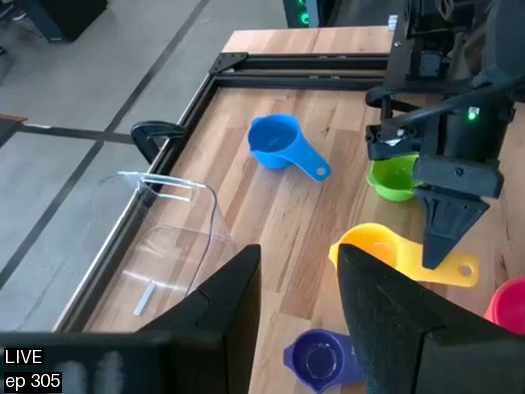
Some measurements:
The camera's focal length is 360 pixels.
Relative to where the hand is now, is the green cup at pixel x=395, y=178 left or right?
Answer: Right.
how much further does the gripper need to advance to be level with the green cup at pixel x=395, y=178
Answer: 33.5cm.
